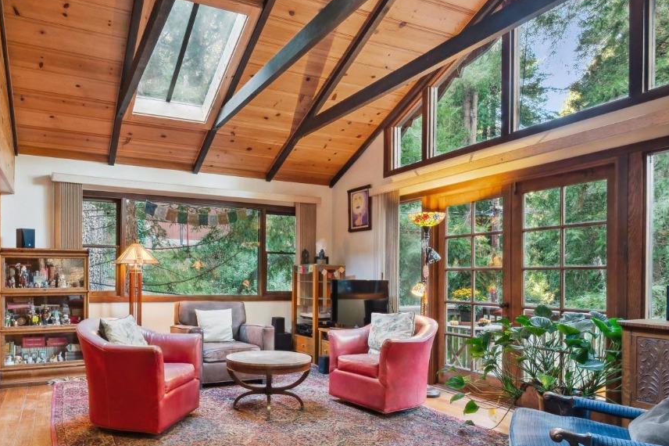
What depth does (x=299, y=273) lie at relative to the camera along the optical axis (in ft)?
21.1

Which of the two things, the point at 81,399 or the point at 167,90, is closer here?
the point at 81,399

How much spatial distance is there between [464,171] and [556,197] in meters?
0.88

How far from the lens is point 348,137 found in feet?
20.9

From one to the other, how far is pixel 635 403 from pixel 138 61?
450cm

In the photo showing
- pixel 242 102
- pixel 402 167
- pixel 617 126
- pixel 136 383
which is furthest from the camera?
pixel 402 167

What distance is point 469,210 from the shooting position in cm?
514

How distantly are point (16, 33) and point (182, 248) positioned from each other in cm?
297

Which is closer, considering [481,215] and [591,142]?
[591,142]

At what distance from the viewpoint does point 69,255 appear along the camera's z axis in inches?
195

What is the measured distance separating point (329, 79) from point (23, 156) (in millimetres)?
3523

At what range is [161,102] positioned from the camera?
17.6ft

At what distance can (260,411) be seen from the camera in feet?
12.4

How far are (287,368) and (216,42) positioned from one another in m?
3.38

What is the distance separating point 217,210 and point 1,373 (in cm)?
321

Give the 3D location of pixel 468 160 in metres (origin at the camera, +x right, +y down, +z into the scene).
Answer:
(1.26, -0.57, 4.99)

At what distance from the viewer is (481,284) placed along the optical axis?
4896 millimetres

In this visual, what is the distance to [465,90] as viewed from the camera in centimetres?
531

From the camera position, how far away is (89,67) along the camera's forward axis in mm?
4468

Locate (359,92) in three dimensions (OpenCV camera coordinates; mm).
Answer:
(193, -1244, 4904)

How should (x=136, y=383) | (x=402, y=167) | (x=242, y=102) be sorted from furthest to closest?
(x=402, y=167)
(x=242, y=102)
(x=136, y=383)

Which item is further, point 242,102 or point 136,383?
point 242,102

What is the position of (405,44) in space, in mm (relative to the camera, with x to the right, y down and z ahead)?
(663, -1787, 5238)
